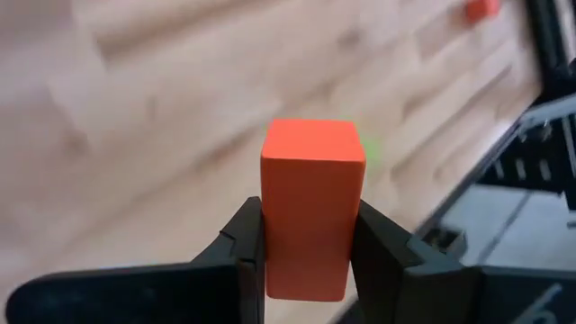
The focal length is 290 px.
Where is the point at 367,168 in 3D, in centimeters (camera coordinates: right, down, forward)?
(8.8, 0.5, 33.2)

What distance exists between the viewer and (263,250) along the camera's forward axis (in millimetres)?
88

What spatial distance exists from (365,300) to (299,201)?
0.036 metres

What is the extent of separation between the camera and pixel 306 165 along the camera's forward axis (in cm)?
8.2

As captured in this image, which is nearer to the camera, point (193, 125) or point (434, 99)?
point (193, 125)

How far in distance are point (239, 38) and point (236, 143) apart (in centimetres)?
9.1

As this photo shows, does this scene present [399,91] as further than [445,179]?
No

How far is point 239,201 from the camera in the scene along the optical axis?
0.258 metres

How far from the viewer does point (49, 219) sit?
192 mm

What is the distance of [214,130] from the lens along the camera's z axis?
245 millimetres

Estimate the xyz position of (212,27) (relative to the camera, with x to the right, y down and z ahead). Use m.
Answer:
(-0.064, -0.114, 0.240)

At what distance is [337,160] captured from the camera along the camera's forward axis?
3.18 inches

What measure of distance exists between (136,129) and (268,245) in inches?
6.71

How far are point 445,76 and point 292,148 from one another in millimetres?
396

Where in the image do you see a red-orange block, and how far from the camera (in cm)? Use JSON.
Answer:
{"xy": [310, 181], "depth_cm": 8.4}

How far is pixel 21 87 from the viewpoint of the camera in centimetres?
18.3

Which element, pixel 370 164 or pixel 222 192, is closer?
pixel 222 192

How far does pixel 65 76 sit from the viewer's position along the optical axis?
19.3cm
